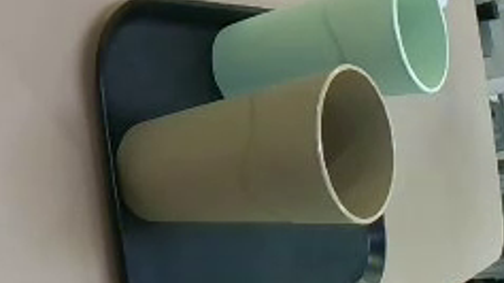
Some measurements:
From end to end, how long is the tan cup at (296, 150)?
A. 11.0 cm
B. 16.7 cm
B.

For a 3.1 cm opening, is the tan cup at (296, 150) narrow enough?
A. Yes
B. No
B.

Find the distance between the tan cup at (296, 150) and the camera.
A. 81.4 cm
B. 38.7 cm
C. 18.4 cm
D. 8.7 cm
B.

